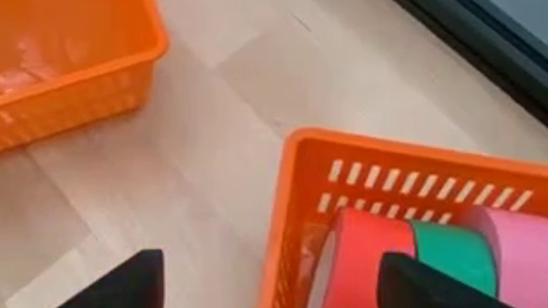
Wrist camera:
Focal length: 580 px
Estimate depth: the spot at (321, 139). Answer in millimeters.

211 mm

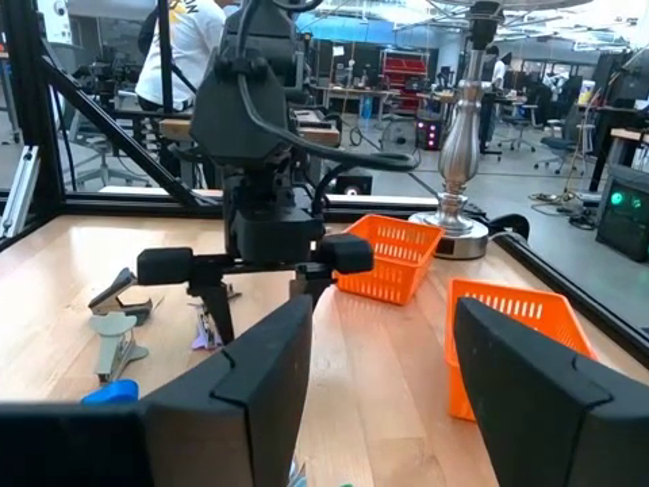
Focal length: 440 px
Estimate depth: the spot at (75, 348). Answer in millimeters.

400 mm

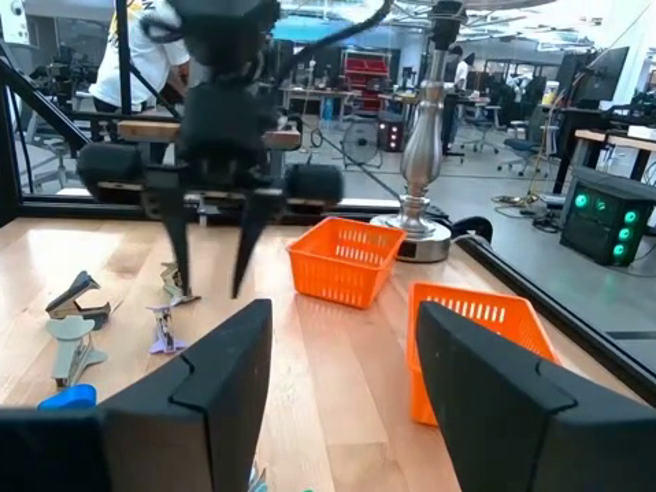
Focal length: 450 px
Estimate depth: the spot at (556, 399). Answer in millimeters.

62 mm

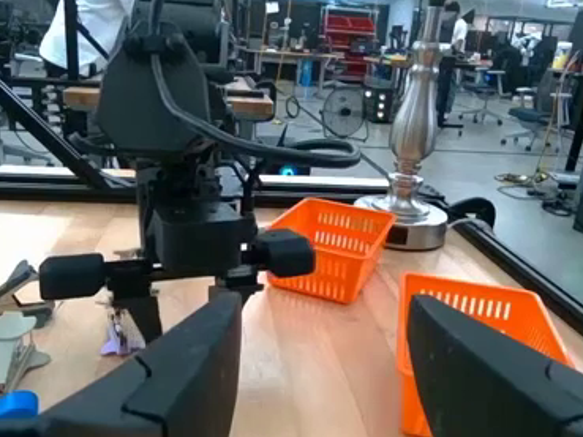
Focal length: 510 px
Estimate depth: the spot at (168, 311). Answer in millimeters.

465 mm

